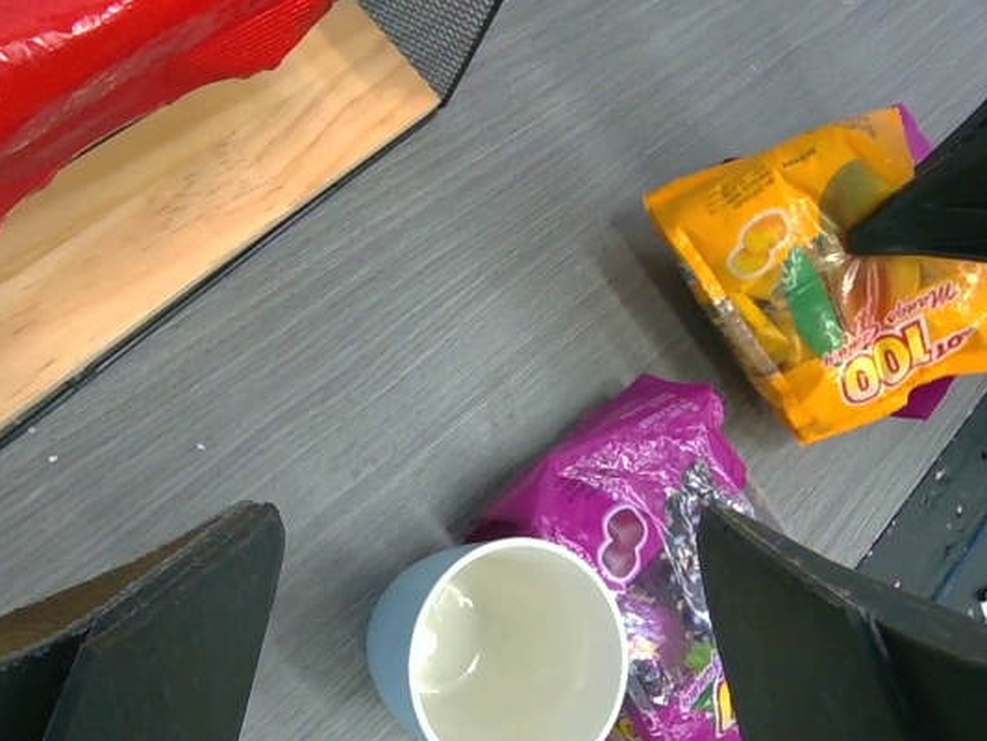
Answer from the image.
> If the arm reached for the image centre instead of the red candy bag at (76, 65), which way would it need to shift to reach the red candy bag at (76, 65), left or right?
left
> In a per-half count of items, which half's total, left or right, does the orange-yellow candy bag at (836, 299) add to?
right
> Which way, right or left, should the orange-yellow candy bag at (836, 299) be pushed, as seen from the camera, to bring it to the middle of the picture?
left
